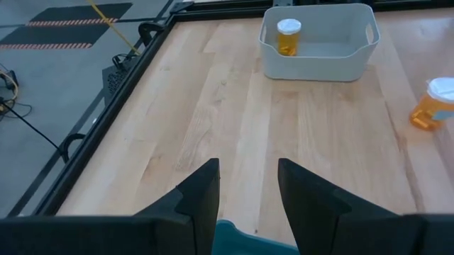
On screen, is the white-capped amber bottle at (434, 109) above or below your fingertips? Above
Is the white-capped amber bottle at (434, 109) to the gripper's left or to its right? Right
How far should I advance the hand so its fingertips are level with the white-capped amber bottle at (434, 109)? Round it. 21 centimetres
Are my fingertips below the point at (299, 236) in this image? No
